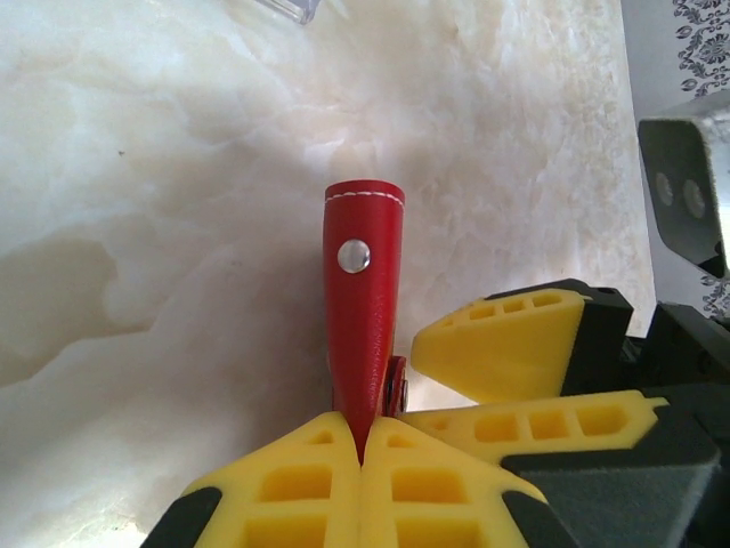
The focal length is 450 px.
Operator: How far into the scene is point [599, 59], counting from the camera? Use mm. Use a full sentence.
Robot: The distance from the camera to point [599, 59] is 413 millimetres.
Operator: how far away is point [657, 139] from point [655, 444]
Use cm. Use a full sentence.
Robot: In the real scene, point [655, 444] and point [657, 139] are separated by 8.6 centimetres, point to point.
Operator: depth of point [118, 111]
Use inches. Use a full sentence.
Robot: Relative to the camera, point [118, 111] sits at a depth of 4.3 inches.
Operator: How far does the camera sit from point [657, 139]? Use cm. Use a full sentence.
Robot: Seen from the camera, point [657, 139] lies at a depth of 12.6 centimetres.
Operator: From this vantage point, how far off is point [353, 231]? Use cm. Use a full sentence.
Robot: The distance between the lens and point [353, 231] is 9.0 centimetres.
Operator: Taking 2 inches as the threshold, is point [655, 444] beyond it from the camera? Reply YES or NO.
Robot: YES.
